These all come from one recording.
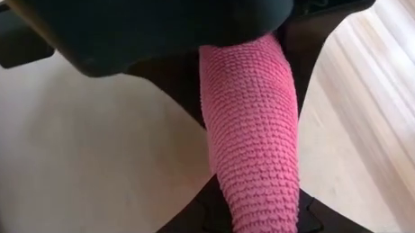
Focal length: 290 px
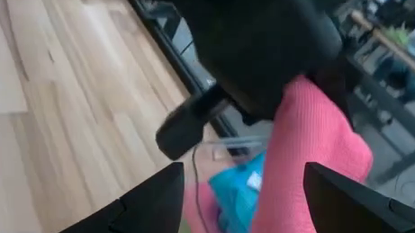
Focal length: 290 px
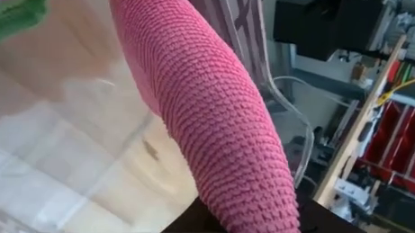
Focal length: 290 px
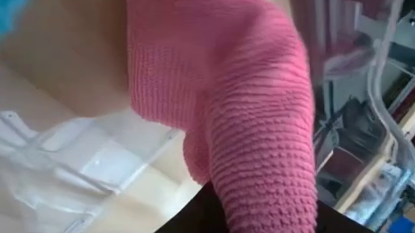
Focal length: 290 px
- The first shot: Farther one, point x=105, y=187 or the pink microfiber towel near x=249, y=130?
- point x=105, y=187
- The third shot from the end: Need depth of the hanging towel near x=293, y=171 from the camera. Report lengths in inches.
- 5.7 inches
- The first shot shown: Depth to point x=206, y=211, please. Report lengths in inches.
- 2.7 inches
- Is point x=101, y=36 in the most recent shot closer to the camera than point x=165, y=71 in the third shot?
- no
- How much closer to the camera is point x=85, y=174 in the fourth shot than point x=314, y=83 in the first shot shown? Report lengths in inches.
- 3.4 inches
